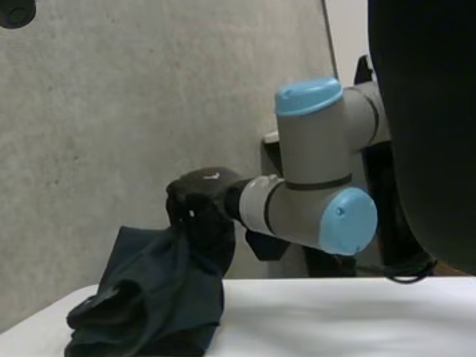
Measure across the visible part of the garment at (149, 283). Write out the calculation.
Real size ≈ 16.4 cm
Endpoints: (148, 231), (151, 355)
Size in pixels = √((151 − 148)² + (355 − 231)²) = 124 px
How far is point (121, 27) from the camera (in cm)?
121.6
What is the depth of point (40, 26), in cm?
100.5
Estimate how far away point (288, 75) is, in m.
2.132
